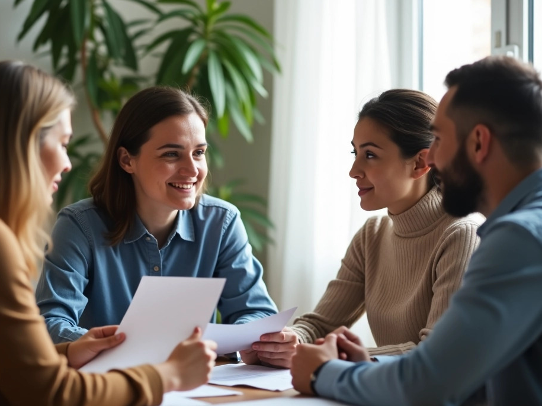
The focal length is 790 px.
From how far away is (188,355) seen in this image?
1.40 m

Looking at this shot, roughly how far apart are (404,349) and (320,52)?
2.18m

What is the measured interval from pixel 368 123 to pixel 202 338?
30.3 inches

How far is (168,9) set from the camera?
14.7 ft

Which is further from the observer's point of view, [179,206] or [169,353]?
[179,206]

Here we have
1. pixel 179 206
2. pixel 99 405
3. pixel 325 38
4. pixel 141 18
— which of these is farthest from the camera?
pixel 141 18

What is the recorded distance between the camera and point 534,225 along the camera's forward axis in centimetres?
125

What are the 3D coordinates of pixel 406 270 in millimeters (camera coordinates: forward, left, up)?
(2034, -345, -171)

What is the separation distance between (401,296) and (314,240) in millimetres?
1684

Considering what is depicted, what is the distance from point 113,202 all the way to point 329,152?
5.47ft

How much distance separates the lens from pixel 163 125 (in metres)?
2.18

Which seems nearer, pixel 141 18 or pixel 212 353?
pixel 212 353

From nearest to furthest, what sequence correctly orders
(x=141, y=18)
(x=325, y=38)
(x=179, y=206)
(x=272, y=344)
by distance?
1. (x=272, y=344)
2. (x=179, y=206)
3. (x=325, y=38)
4. (x=141, y=18)

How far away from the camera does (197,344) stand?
4.65ft

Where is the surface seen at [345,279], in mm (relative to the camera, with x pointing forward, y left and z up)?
(2239, -210, -216)

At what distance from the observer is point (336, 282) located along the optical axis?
2.25 metres

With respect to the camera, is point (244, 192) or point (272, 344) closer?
point (272, 344)

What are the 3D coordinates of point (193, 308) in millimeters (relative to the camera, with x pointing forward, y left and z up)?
(1447, 141, -193)

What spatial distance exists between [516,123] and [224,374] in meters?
0.80

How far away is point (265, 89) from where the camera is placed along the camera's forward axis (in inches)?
171

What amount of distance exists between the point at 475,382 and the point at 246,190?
10.8 ft

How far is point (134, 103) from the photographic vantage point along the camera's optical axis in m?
2.21

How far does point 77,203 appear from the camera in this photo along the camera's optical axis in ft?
7.23
